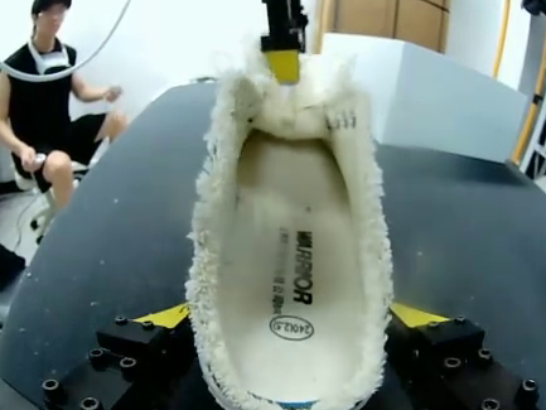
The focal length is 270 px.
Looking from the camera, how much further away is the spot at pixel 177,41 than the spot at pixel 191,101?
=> 764 mm
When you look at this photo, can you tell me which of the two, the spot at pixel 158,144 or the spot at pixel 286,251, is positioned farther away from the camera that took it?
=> The spot at pixel 158,144
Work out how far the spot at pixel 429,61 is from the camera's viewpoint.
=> 256 mm
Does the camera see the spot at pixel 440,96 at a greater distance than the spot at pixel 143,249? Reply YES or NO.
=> YES
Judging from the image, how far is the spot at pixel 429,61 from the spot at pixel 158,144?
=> 347 mm
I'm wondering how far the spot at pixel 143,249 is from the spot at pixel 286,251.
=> 96 mm
